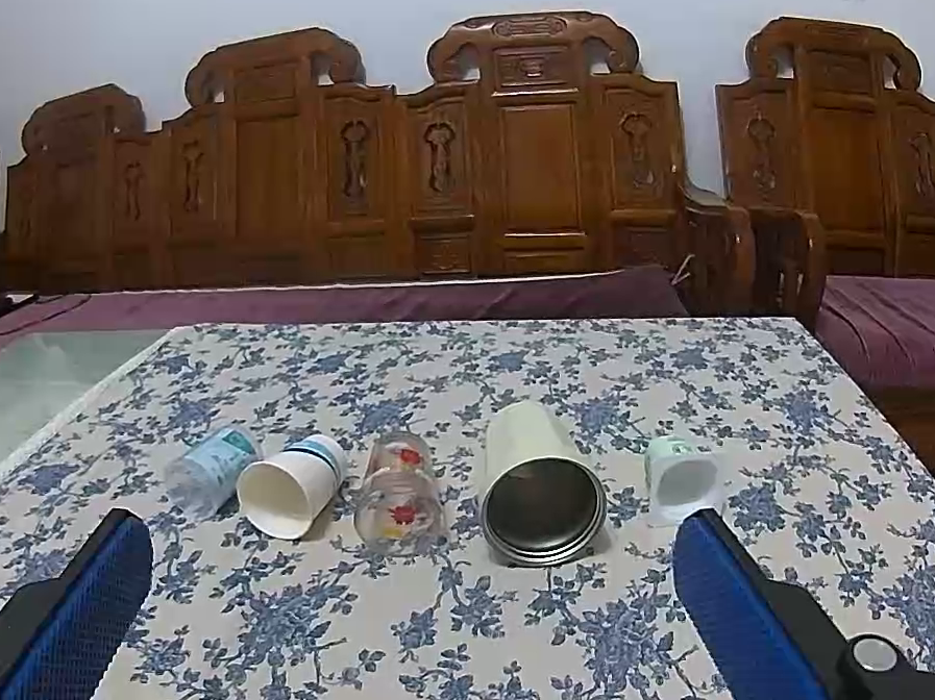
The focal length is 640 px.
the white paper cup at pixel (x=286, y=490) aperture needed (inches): 2.4
